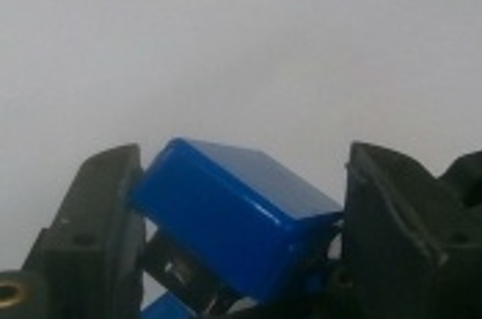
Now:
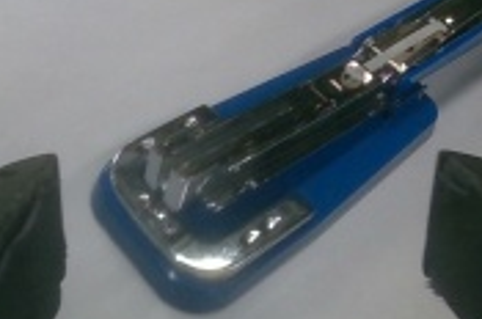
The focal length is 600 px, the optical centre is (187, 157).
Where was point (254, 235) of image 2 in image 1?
out of view
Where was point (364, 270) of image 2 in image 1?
out of view
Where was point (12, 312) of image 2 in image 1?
on the gripper
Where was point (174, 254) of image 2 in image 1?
out of view
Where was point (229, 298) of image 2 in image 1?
out of view
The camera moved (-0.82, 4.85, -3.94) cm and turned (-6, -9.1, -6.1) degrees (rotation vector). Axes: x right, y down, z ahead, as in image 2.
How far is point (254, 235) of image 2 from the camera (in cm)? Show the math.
Same point in image 1: out of view, so can't triangulate
Depth by eye ≈ 17.4 cm
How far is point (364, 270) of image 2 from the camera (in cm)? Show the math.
Same point in image 1: out of view, so can't triangulate
Depth by eye ≈ 19.2 cm
